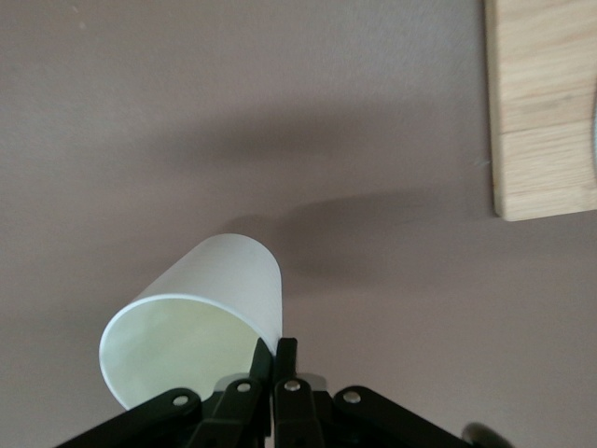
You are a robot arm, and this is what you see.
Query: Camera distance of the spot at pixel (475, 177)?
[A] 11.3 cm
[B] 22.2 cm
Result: B
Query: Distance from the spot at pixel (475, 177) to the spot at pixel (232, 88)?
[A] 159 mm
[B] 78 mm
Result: A
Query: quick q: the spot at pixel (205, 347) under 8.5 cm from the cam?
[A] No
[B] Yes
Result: A
